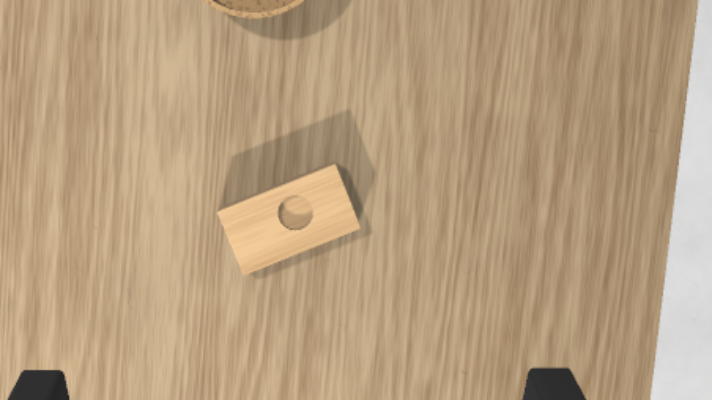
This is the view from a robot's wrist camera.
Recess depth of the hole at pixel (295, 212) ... 0.4 cm
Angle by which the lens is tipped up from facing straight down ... 10°
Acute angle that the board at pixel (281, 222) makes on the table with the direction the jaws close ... 22°
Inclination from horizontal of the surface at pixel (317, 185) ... 0°
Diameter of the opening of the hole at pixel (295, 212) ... 1.9 cm
